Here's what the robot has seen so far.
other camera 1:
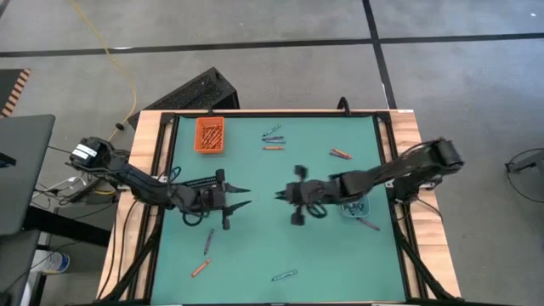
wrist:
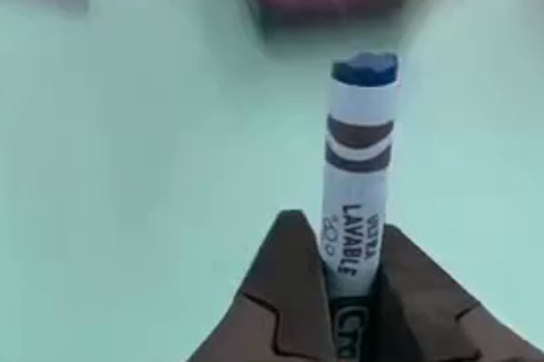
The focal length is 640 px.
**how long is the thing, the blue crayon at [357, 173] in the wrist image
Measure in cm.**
Somewhere around 3.9 cm.

